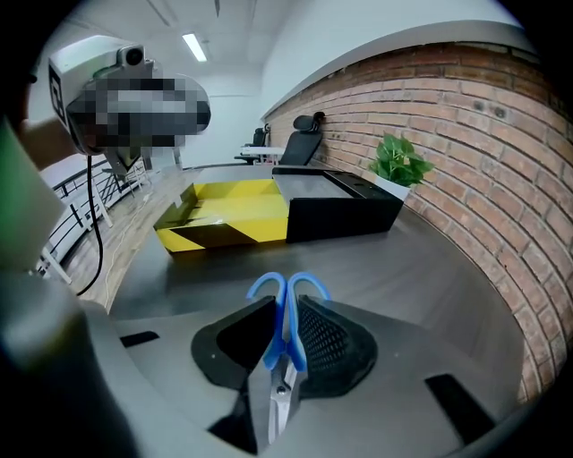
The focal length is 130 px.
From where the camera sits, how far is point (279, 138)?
200.2 centimetres

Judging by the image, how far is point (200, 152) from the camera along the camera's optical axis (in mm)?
3193

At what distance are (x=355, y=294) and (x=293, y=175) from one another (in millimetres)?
302

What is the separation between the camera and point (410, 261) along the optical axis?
0.675ft

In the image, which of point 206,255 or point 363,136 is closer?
point 206,255

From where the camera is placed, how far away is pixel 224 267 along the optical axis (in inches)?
6.83

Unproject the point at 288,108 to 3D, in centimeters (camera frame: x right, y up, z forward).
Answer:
(-0.4, 164.6, 145.2)

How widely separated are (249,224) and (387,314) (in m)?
0.22

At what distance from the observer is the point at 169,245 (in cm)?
17.0

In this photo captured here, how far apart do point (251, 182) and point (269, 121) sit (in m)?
3.21

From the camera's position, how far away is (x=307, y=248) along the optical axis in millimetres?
221

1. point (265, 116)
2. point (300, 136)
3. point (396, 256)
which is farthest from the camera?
point (265, 116)

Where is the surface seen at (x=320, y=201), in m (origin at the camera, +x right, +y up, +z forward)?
(0.047, 0.043, 0.193)

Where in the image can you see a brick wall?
(483,117)

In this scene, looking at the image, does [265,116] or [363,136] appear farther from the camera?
[265,116]

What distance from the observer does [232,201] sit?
0.32 meters

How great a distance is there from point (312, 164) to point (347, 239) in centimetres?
109.3

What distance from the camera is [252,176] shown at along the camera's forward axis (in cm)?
52.1
